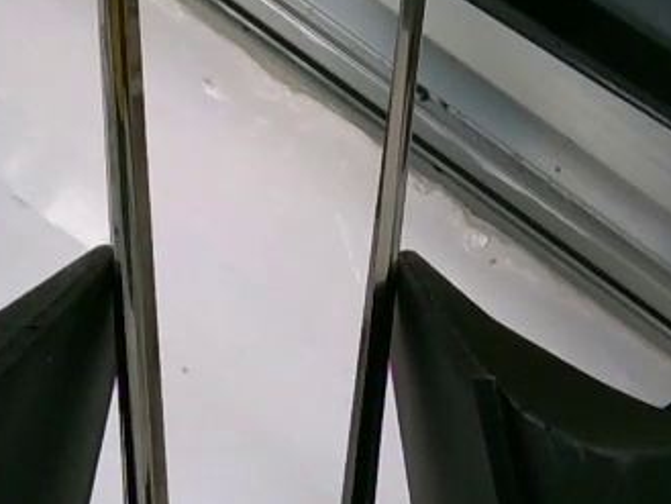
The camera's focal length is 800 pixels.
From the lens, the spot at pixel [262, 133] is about 316 mm away.
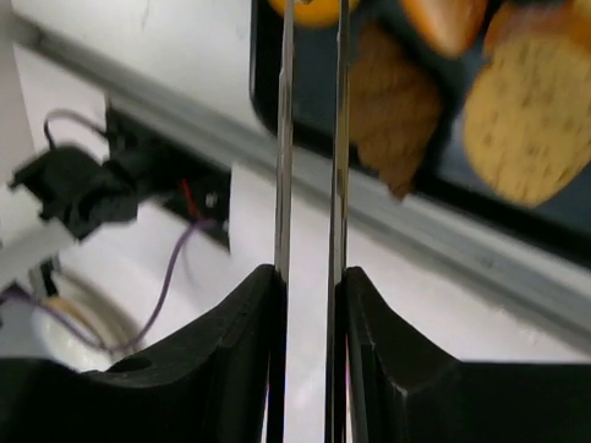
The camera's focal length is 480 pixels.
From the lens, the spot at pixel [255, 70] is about 398 mm away.
